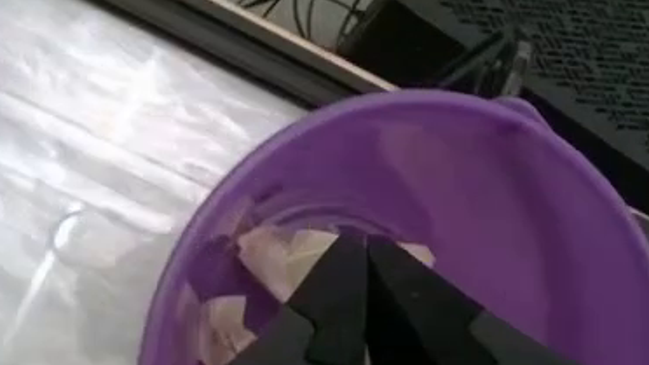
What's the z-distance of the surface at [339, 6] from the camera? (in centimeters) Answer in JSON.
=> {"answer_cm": 87.9}
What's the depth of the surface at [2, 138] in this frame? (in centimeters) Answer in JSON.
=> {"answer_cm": 23.0}
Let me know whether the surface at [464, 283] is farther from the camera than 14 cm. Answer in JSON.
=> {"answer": true}
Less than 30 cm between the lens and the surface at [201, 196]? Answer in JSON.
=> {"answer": true}
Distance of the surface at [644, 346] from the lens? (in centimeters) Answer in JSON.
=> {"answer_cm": 17.0}
